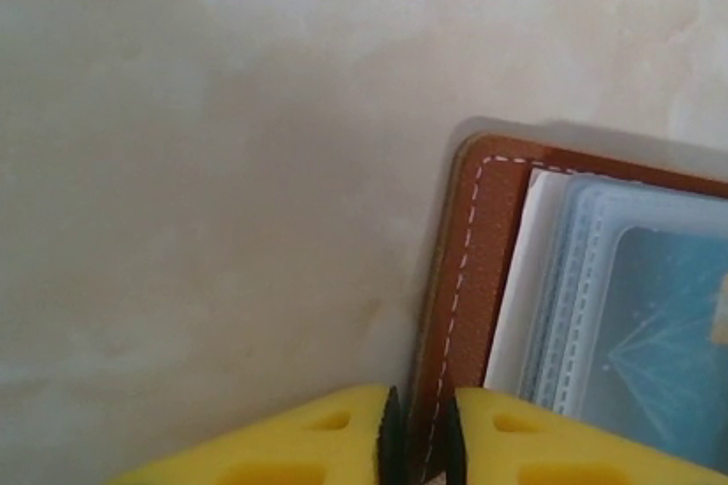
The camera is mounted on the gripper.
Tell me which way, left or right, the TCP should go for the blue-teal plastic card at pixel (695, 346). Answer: Right.
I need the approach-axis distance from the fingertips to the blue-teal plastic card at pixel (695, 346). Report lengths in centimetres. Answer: 1.2 cm.
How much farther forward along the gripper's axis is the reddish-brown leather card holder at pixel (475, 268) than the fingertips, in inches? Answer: 0.3 in.
